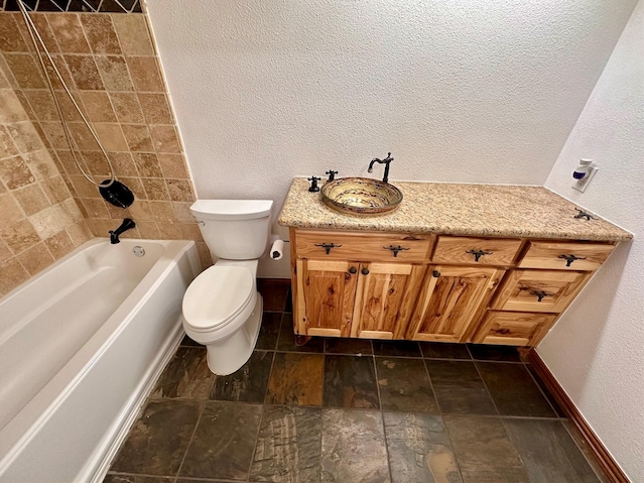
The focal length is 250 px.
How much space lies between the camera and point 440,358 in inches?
56.9

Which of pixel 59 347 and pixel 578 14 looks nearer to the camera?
pixel 578 14

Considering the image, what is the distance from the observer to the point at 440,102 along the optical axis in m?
1.20

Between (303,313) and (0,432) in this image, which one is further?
(303,313)

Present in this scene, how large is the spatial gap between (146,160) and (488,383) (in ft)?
7.24

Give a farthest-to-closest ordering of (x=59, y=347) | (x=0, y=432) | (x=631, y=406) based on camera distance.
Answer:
(x=59, y=347) > (x=631, y=406) > (x=0, y=432)

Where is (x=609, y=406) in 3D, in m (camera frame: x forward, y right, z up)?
(1.04, 1.20, -0.69)

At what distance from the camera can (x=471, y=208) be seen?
116 centimetres

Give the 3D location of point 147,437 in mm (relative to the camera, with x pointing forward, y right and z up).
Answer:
(1090, -764, -856)

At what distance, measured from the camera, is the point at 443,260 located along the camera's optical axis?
3.62ft

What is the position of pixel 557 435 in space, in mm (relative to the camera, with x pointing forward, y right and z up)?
(1152, 1087, -892)

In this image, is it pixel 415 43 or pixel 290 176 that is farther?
pixel 290 176

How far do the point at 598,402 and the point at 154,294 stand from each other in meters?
2.10

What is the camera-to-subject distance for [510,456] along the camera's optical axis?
1084mm

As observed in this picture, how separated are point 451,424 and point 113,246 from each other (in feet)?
6.99

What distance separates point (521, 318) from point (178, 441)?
1714 mm

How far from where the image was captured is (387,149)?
4.34 ft

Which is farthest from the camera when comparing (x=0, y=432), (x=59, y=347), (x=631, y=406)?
(x=59, y=347)

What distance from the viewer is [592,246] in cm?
103

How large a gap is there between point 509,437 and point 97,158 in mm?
2483

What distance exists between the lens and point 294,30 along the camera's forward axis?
1.09m

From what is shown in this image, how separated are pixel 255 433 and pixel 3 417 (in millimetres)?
1078

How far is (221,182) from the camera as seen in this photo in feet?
4.75
